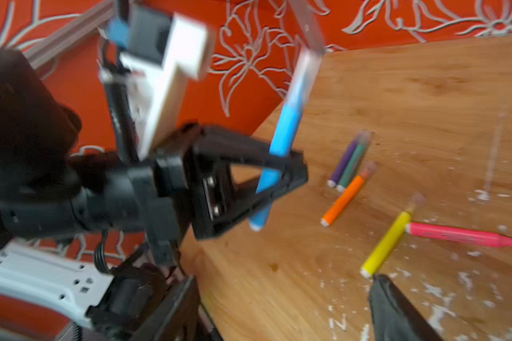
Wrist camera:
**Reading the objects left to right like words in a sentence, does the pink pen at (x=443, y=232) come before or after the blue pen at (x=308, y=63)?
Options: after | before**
after

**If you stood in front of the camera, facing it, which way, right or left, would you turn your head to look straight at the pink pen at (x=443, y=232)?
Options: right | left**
left

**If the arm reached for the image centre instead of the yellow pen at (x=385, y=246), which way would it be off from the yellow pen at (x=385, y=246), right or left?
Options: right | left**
left

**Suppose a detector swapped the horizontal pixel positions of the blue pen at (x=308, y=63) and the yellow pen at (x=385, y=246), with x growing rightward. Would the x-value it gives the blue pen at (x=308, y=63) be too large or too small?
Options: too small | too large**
too large

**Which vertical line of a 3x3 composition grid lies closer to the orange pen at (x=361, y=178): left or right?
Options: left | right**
right

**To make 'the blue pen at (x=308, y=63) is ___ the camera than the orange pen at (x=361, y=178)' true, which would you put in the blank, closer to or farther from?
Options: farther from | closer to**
closer to

